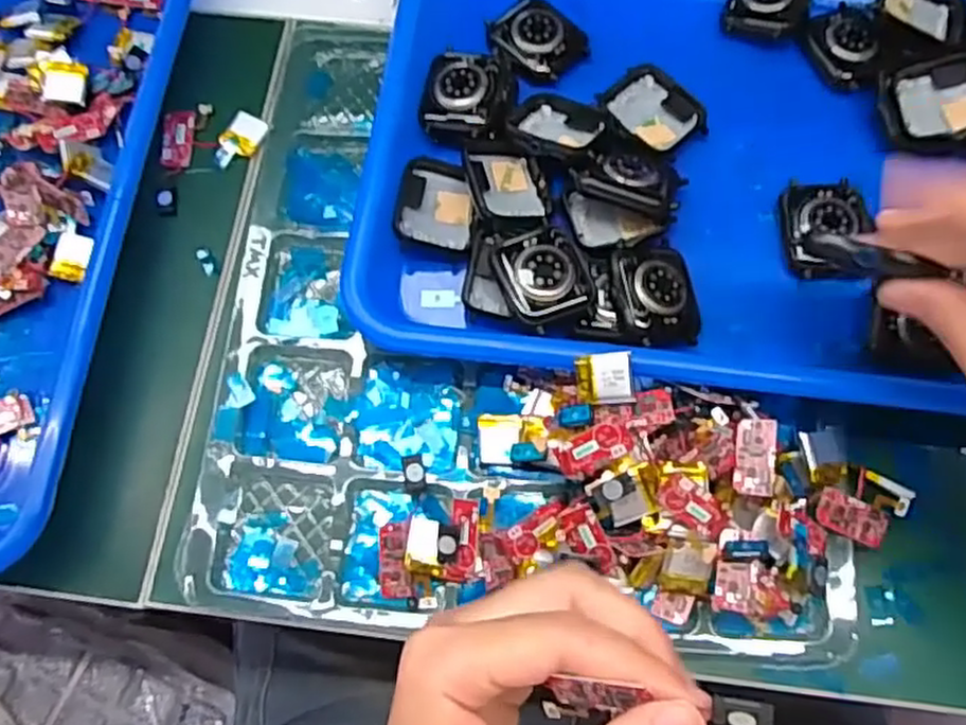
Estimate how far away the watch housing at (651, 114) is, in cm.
34.4
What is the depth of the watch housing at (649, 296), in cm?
31.2
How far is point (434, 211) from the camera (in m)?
0.33
